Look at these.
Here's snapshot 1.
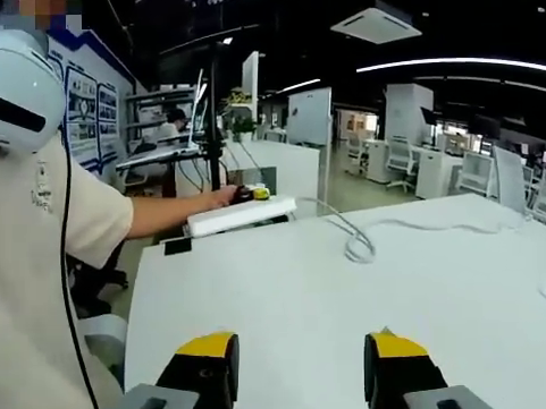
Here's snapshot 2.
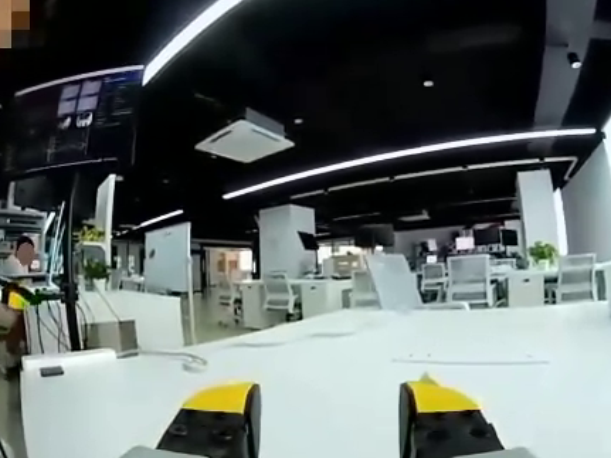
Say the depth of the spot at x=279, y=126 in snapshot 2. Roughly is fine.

~3.5 meters

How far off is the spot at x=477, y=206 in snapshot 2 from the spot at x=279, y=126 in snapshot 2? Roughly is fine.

~3.9 meters

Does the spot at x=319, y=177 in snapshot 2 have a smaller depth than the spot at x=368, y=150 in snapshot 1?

No

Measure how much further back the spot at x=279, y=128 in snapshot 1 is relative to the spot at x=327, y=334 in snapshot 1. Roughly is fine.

~6.1 meters

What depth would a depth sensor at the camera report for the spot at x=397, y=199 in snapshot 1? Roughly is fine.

~3.2 meters

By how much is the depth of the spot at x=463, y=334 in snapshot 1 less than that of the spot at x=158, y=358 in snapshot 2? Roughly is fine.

0.4 meters

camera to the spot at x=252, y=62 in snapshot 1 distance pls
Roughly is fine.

~2.9 meters

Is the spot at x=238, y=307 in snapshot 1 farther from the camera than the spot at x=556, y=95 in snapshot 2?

No

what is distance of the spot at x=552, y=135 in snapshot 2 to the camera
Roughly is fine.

~2.9 meters

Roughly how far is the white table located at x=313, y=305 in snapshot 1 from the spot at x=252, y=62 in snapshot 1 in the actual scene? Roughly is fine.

~3.4 meters

